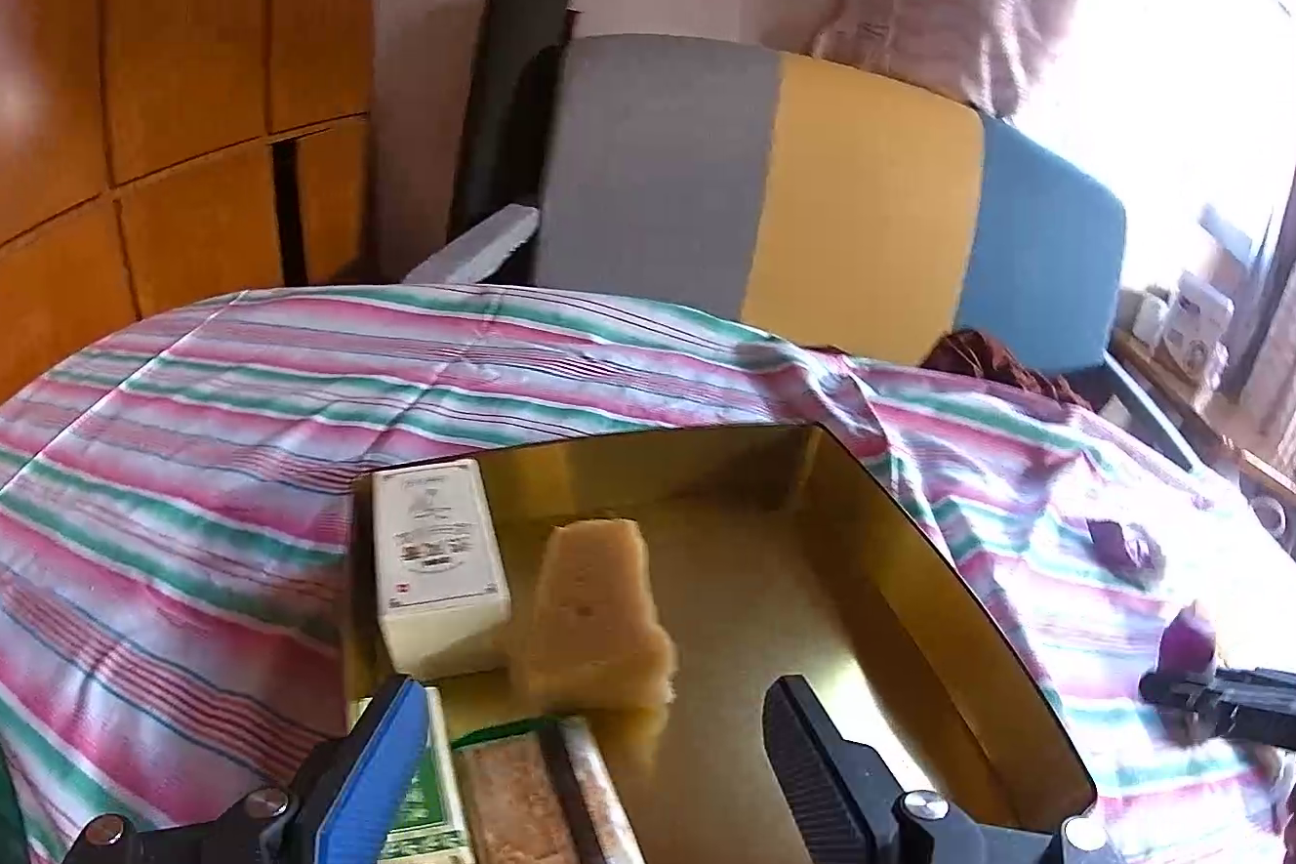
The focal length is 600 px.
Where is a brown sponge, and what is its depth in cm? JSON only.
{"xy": [593, 626], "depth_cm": 22.7}
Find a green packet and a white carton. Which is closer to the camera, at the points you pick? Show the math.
Green packet: at (423, 806), depth: about 18.4 cm
White carton: at (437, 557), depth: about 24.8 cm
Compare the depths: 18.4 < 24.8
Answer: green packet
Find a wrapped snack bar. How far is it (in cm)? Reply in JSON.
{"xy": [559, 836], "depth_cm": 18.7}
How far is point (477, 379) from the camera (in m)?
0.457
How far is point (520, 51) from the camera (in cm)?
86.8
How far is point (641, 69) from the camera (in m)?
0.811
